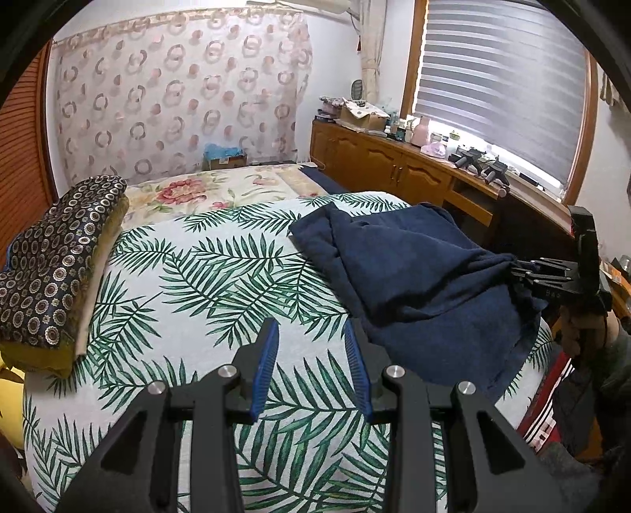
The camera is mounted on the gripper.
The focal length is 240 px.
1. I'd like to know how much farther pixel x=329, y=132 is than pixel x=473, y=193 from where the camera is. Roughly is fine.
Roughly 0.9 m farther from the camera.
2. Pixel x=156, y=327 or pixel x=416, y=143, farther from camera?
Pixel x=416, y=143 is further away.
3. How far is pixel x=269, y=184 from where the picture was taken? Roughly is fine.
Somewhere near 1.2 m.
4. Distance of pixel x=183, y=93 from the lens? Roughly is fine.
1.4 m from the camera.
